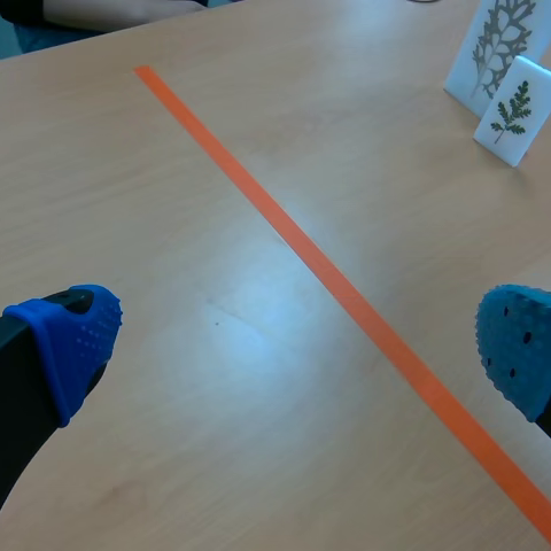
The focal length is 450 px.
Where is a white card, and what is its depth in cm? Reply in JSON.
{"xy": [528, 94], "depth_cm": 42.0}
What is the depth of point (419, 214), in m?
0.418
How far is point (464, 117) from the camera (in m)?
0.511
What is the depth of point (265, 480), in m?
0.279
